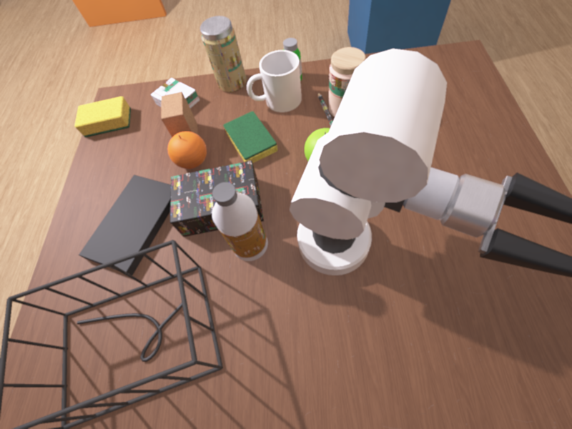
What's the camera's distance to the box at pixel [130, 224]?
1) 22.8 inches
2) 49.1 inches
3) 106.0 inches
1
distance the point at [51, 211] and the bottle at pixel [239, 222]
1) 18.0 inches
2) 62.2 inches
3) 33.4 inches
2
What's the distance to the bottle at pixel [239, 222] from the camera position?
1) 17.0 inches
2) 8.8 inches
1
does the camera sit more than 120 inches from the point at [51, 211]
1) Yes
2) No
2
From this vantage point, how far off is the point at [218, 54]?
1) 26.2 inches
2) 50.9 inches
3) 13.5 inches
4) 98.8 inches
1
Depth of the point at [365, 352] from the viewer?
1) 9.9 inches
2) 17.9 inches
2
